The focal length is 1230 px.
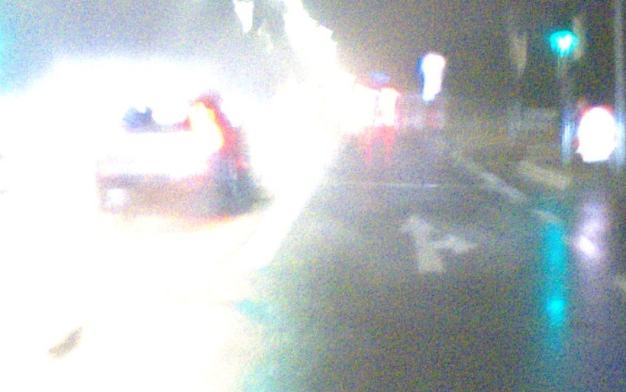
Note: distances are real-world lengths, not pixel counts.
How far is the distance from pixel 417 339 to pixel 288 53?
8.01ft

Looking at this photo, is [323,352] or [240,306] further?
[240,306]

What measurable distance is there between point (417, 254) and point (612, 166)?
12.3 m

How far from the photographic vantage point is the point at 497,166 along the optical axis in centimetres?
2426

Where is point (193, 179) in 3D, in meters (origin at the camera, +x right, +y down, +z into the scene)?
(-1.49, -0.20, 15.74)

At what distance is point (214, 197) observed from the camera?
624 inches

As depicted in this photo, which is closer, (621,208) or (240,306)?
(240,306)

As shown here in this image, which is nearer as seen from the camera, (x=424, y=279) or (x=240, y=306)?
(x=240, y=306)

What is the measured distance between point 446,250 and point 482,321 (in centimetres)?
261

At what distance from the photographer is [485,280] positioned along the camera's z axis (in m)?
9.91

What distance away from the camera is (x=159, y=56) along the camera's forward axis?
49.7 meters

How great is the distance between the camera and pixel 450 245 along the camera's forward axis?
1184 cm

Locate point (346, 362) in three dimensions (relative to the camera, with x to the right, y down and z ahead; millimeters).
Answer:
(190, 881, 6955)

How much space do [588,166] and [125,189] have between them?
10320mm

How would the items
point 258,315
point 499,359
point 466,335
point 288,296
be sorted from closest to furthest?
point 499,359, point 466,335, point 258,315, point 288,296

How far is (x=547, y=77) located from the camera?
23061mm

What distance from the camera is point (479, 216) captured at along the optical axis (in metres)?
14.9

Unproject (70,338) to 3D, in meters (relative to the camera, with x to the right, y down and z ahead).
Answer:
(-1.45, 0.81, 7.61)

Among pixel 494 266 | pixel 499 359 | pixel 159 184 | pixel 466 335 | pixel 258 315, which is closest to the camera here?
pixel 499 359

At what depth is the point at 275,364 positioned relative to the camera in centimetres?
699

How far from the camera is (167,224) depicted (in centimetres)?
1334

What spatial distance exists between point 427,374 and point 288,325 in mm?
1349

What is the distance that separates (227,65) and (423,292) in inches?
86.8
